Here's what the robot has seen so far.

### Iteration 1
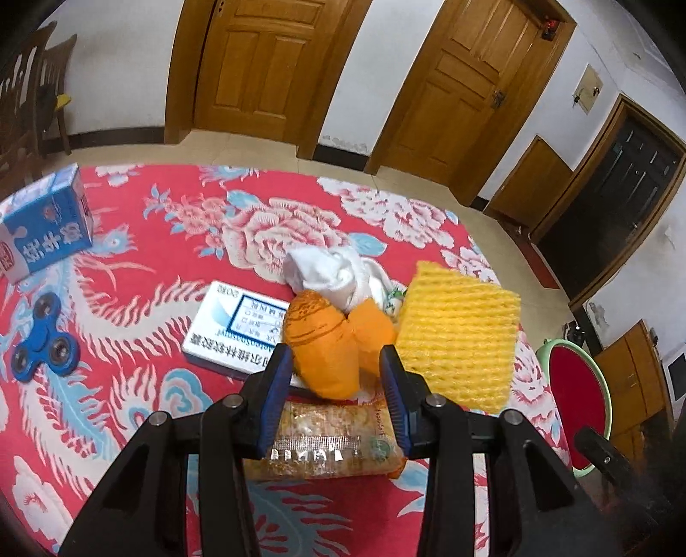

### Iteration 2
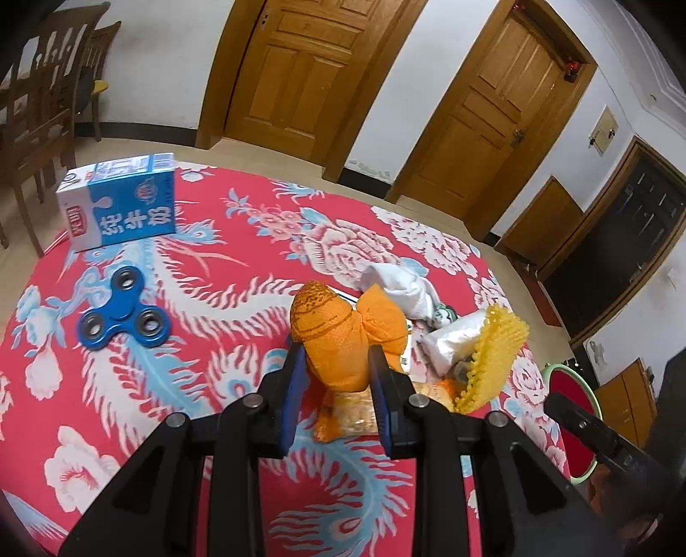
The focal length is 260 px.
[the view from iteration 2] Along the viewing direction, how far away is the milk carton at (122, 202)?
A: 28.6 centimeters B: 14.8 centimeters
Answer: B: 14.8 centimeters
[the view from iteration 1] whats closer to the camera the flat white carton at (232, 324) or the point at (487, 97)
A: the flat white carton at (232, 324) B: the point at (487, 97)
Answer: A: the flat white carton at (232, 324)
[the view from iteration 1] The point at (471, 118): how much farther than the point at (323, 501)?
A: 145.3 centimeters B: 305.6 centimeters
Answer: A: 145.3 centimeters
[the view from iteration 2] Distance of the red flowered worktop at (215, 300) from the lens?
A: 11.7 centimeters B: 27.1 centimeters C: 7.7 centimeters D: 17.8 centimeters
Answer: D: 17.8 centimeters
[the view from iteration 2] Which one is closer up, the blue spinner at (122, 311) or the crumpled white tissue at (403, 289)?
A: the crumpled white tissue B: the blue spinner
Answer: B: the blue spinner
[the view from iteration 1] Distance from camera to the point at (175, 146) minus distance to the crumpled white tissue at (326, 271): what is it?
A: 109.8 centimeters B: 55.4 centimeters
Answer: A: 109.8 centimeters
